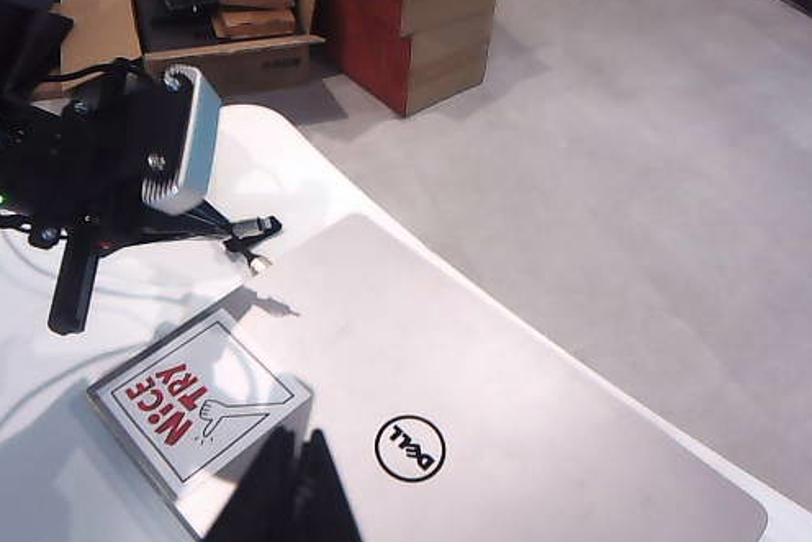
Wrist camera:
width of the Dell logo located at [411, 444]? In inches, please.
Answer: Best guess: 1.5 in.
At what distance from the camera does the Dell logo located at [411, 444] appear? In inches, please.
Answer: Approximately 16.7 in.
